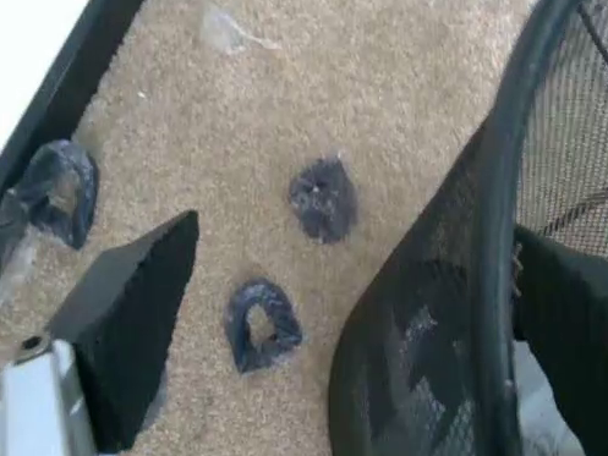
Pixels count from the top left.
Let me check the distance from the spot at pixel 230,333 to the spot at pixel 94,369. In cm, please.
25.2 cm
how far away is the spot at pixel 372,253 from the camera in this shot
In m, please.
0.363 m
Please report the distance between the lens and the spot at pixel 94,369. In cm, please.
7.6 cm
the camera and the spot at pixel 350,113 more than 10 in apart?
Yes
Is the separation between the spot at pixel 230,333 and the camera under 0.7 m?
Yes
